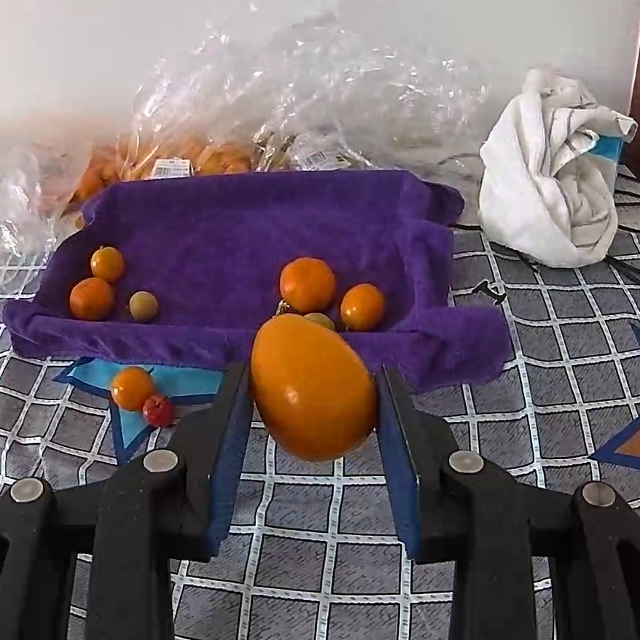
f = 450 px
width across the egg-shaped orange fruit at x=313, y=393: 3cm
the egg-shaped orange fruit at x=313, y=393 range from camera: 11cm
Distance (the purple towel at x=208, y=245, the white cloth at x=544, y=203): 31cm
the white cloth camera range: 33cm
